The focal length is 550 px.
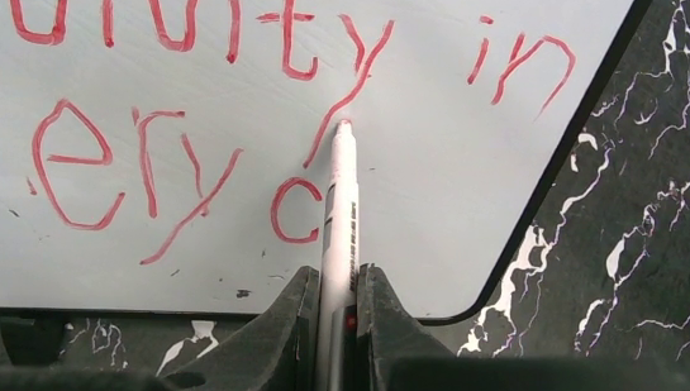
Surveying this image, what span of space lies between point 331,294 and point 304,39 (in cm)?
8.0

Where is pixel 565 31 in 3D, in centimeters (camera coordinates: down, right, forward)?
(-5.2, 6.9, 17.1)

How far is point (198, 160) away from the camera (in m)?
0.196

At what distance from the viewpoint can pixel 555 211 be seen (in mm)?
328

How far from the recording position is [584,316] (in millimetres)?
314

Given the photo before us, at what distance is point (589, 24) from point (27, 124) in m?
0.181

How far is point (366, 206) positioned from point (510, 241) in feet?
0.233

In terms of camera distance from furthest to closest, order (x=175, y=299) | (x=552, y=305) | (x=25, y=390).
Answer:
(x=552, y=305)
(x=175, y=299)
(x=25, y=390)

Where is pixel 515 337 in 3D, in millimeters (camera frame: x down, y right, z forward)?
(80, 97, 302)

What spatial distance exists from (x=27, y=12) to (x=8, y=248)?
0.331ft

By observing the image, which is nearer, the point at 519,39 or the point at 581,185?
the point at 519,39

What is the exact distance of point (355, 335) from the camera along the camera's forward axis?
0.120 meters

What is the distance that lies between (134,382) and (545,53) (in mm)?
171

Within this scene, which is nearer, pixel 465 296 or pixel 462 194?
pixel 462 194

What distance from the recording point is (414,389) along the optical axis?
3.4 cm

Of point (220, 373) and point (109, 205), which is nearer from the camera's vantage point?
point (220, 373)

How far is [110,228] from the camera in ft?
0.699

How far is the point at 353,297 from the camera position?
133 mm

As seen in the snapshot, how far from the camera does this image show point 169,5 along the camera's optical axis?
15.9 cm

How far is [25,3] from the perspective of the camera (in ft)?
0.507

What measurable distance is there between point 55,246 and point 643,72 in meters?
0.367

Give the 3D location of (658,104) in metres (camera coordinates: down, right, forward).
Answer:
(-0.062, 0.214, 0.365)

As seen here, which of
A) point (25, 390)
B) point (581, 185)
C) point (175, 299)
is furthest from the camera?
point (581, 185)
